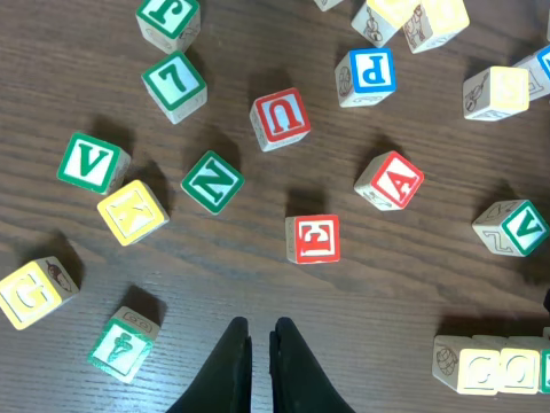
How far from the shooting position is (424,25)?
10.44 inches

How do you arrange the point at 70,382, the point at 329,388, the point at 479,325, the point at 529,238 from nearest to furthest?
the point at 329,388 < the point at 70,382 < the point at 529,238 < the point at 479,325

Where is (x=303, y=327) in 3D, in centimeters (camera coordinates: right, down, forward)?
(2.0, 8.6, 26.6)

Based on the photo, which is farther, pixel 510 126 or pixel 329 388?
pixel 510 126

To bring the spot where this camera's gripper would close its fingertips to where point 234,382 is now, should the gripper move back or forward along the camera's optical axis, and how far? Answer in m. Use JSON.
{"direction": "back", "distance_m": 0.032}

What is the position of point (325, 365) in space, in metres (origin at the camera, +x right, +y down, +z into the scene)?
(0.036, 0.114, 0.267)

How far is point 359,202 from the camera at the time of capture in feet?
0.908

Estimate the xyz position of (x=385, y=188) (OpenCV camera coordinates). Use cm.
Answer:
(7.2, -1.2, 24.9)

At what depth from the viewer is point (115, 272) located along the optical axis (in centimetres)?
24.5

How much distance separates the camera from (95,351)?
213 millimetres

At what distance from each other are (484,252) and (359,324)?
113 mm

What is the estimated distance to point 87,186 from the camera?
216mm

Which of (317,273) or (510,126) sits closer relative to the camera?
(317,273)

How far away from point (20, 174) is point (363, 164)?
23.8 cm

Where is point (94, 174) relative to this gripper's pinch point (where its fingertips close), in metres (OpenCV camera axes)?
(-0.103, -0.053, 0.122)

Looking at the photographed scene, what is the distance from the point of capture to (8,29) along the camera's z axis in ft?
0.788

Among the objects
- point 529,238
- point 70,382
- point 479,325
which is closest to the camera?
point 70,382

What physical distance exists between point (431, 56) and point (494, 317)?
206 mm

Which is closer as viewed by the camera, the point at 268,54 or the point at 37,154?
the point at 37,154

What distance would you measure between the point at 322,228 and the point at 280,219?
1.49 inches

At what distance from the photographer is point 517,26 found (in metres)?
0.307

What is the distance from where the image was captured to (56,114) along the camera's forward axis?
243 millimetres

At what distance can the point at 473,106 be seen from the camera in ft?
0.931

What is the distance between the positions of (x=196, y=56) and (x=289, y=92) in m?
0.076

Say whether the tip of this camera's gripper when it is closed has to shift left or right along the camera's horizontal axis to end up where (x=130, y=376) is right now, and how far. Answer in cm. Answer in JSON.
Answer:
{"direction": "left", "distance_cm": 8.1}

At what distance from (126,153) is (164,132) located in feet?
0.110

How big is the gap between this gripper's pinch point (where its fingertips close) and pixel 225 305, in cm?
16.8
